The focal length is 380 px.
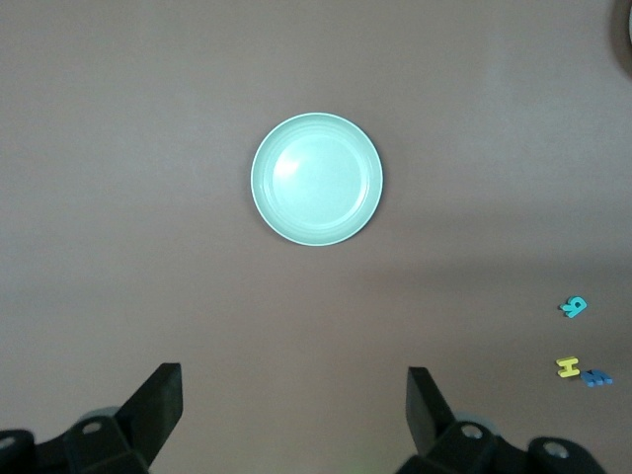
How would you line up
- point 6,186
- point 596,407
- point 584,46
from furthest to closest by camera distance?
point 596,407 > point 6,186 > point 584,46

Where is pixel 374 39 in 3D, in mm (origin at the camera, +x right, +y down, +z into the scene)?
(84, -303, 572)

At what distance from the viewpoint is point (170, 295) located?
0.639 m

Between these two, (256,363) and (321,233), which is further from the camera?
(256,363)

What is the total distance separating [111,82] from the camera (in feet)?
1.930

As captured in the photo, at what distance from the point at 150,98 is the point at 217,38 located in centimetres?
13.9

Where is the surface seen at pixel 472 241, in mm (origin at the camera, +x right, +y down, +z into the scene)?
(248, 0, 617)

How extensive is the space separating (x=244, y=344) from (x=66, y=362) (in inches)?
12.43

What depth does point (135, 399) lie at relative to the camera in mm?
127

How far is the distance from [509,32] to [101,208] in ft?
2.270

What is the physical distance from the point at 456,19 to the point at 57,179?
0.670 m

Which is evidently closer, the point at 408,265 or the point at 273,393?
the point at 408,265

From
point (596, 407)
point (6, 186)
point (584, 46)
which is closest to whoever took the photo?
point (584, 46)

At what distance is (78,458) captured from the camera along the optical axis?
3.83 inches

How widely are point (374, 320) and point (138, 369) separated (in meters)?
0.417

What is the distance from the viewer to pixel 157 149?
23.72 inches

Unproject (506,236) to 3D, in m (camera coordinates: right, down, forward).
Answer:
(0.302, -0.008, 0.614)

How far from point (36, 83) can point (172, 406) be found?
66.6cm

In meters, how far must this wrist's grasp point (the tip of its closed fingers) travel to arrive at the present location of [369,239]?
0.468

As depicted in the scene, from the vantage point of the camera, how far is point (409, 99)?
584 mm

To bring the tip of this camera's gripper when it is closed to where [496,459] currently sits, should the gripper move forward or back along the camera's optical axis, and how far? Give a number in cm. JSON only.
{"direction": "back", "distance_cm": 6.6}

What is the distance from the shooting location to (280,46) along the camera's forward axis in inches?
22.67

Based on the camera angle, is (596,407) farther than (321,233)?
Yes

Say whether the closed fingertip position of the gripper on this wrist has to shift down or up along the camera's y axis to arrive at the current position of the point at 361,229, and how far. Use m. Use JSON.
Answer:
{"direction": "up", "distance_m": 0.081}

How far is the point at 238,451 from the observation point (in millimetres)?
683

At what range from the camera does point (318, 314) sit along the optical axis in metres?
0.640

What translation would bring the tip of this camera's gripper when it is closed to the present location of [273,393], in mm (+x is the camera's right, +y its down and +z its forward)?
(-70, 203, 500)
